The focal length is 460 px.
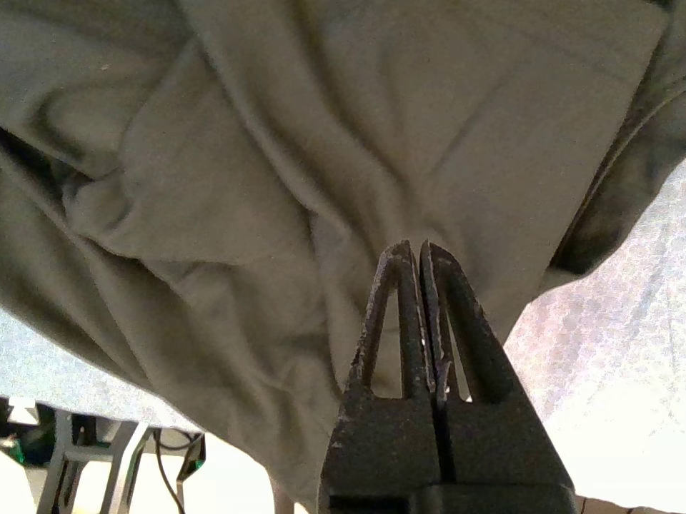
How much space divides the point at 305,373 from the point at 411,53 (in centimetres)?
12.6

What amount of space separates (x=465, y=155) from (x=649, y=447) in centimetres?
18.3

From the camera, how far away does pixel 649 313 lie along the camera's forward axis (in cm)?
19.5

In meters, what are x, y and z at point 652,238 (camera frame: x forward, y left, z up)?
(0.184, -0.130, 0.008)

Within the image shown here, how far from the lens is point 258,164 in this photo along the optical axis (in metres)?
0.166

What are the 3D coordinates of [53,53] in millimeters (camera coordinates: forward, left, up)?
(152, 91, 64)

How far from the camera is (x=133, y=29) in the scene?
0.154 meters

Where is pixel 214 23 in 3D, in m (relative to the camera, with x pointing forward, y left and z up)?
(0.147, 0.040, 0.073)

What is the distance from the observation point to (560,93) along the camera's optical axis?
5.83 inches

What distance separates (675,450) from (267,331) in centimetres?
21.2

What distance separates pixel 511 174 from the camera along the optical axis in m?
0.158

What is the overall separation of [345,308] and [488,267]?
0.056m

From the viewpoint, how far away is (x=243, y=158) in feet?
0.541

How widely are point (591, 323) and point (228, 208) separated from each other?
0.534 ft

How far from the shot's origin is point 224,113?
0.529ft

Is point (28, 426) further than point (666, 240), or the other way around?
point (28, 426)

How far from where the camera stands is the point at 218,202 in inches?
6.58

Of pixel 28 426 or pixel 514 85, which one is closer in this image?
pixel 514 85

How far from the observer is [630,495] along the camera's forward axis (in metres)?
0.232

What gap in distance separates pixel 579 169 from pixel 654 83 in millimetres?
39
